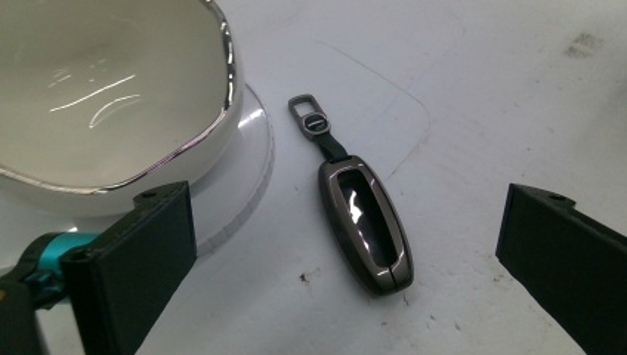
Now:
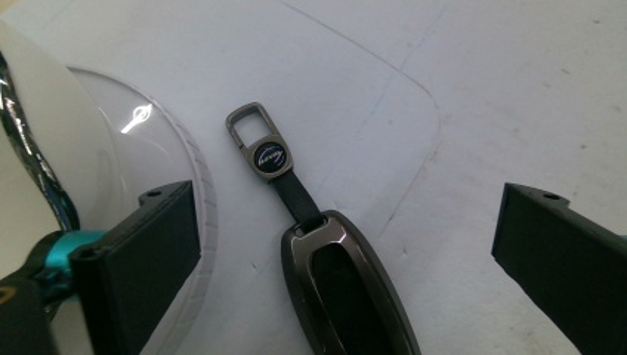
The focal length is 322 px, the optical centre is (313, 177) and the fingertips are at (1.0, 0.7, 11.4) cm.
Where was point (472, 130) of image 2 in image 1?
[452, 130]
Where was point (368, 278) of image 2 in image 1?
[378, 194]
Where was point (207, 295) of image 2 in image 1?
[262, 200]
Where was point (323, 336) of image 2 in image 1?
[346, 224]
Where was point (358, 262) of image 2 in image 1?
[371, 183]
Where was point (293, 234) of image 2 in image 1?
[327, 163]
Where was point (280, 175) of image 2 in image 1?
[321, 133]
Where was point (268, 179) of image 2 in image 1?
[313, 135]
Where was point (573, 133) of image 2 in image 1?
[521, 140]
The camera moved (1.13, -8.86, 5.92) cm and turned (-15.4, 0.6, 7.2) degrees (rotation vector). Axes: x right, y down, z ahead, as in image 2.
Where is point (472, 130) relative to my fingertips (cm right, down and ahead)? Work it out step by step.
Match in image 1: (452, 130)
Lens distortion: small
Corrected for the turn = (452, 130) rotated by (15.4, -0.6, -7.2) degrees = (447, 17)
Disparity in y = 17 − 130 = -113 px
Pixels from centre = 17 − 177 = -160 px
Depth = (focal length × move down − pixels from centre × move ahead) / disparity = (322 × (-8.86) − (-160) × 5.92) / (-113) = (-2852.92 − (-947.2)) / (-113) = -1905.72 / (-113) = 16.9 cm
Right of the camera = (x − centre x) × depth / focal length = (472 − 313) × 16.9 / 322 = 8.3 cm
Down from the camera = (y − centre y) × depth / focal length = (130 − 177) × 16.9 / 322 = -2.5 cm
Offset = (right, down, depth) − fingertips = (8.3, -2.5, 16.9) − (1.0, 0.7, 11.4) = (7.3, -3.2, 5.5) cm
Would closing now pinch that exact spot? no
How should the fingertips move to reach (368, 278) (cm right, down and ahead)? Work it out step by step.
Match in image 1: (378, 194)
Lens distortion: small
Corrected for the turn = (378, 194) rotated by (15.4, -0.6, -7.2) degrees = (372, 98)
Disparity in y = 98 − 278 = -180 px
Pixels from centre = 98 − 177 = -79 px
Depth = (focal length × move down − pixels from centre × move ahead) / disparity = (322 × (-8.86) − (-79) × 5.92) / (-180) = (-2852.92 − (-467.68)) / (-180) = -2385.24 / (-180) = 13.3 cm
Right of the camera = (x − centre x) × depth / focal length = (368 − 313) × 13.3 / 322 = 2.3 cm
Down from the camera = (y − centre y) × depth / focal length = (278 − 177) × 13.3 / 322 = 4.2 cm
Offset = (right, down, depth) − fingertips = (2.3, 4.2, 13.3) − (1.0, 0.7, 11.4) = (1.3, 3.5, 1.9) cm
Would closing now pinch that exact spot? no
